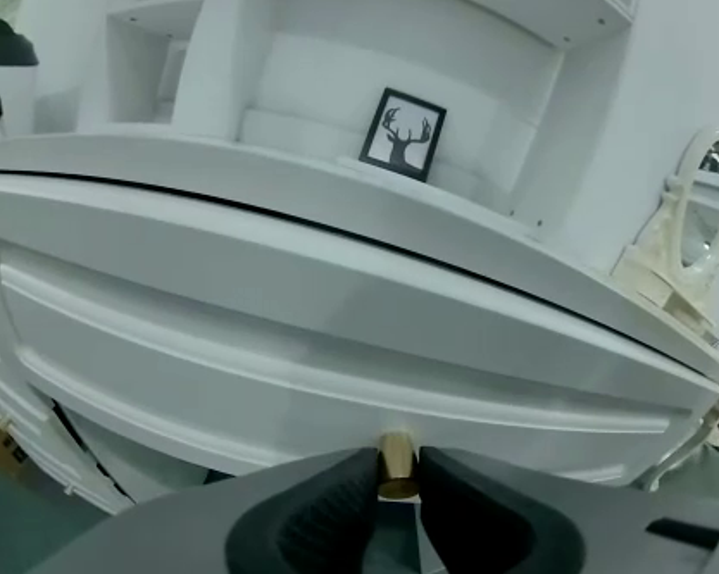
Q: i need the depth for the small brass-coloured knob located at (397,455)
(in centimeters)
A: 9.2 centimeters
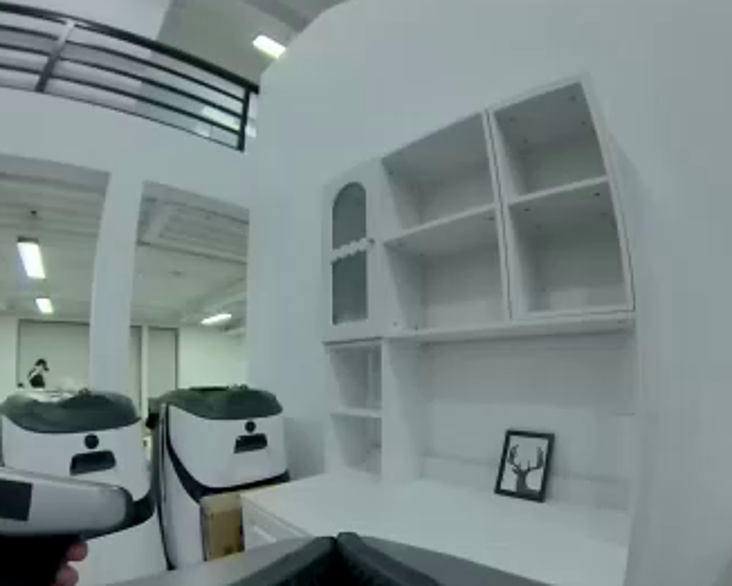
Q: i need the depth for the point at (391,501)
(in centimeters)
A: 91.5 centimeters
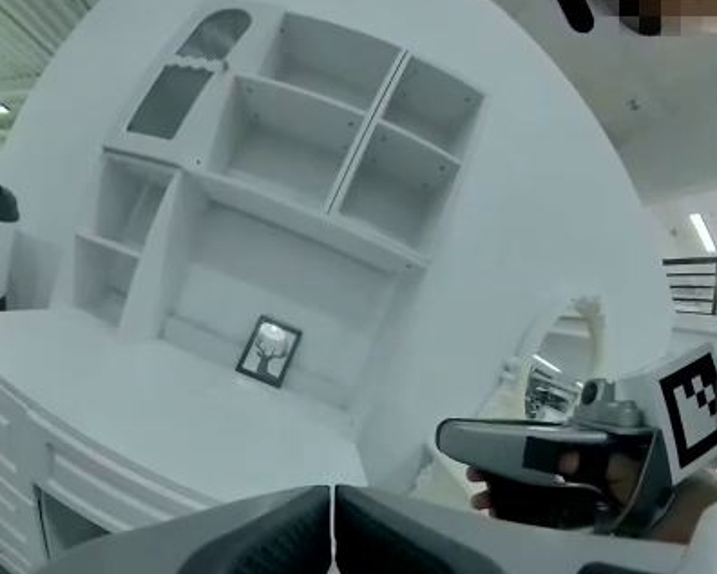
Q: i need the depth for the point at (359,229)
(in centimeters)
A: 73.1 centimeters
